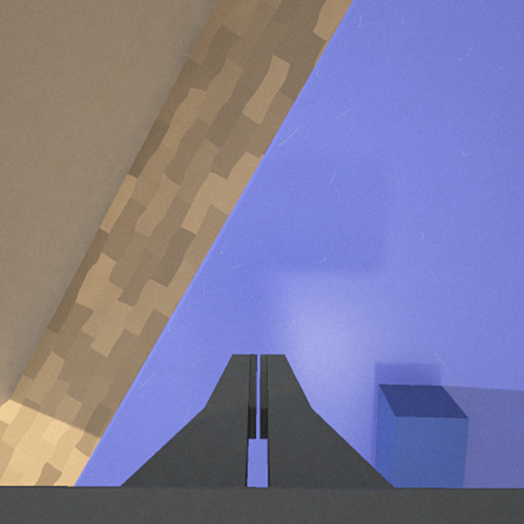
Q: How far does the TCP still need to travel forward to reach the level of the block?
A: Approximately 3.8 cm.
Q: Please state the horizontal and vertical adjustment that aligns the gripper's axis with the block.
A: Slide 8.3 cm right and 7.7 cm down.
Q: Along the hand's own axes, what displacement gets it to the point at [144, 370]?
A: 7.1 cm left, 7.4 cm down and 8.6 cm forward from the fingertips.
Q: How far sideways must you move the gripper to be aligned with the point at [362, 356]?
A: Just about 6.1 cm right.
Q: Straight-line distance, gripper fingertips to the point at [502, 294]?
A: roughly 16.8 cm
Q: From the tips of the fingers, how far forward along the approach axis is the point at [362, 356]?
A: 8.3 cm ahead.
